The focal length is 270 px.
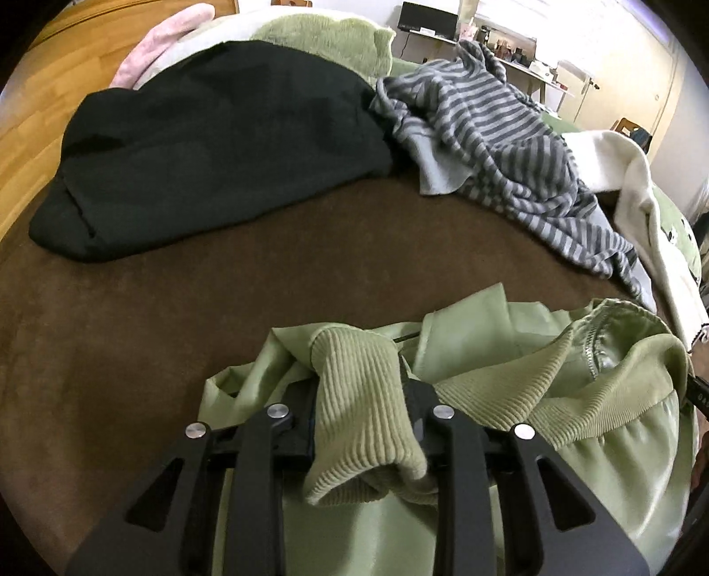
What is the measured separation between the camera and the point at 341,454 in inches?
2.50

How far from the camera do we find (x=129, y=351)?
0.144m

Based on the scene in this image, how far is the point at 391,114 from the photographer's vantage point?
0.908 ft

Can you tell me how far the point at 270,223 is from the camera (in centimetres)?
23.5

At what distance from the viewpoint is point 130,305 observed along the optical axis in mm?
165

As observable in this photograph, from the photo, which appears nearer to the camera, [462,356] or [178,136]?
[462,356]

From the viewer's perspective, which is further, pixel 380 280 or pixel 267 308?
pixel 380 280

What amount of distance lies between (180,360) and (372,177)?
271 millimetres

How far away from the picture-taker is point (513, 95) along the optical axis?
330 millimetres

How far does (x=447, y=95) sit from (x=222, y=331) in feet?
1.214

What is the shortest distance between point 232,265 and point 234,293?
0.028 m

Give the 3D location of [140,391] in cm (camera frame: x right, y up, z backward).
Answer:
(-14.4, -6.4, -13.0)

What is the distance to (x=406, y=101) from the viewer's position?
28.4cm

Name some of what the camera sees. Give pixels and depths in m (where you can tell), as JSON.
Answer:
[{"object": "light green jacket", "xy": [509, 354]}, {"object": "black garment", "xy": [212, 155], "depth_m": 0.237}, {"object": "brown bedspread", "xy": [155, 320], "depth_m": 0.163}]

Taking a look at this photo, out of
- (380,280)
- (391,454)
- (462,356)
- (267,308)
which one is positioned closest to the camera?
(391,454)

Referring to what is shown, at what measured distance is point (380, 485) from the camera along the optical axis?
0.073 metres

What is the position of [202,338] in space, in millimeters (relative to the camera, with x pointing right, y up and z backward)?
(-105, -30, -163)

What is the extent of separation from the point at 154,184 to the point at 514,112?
0.528m
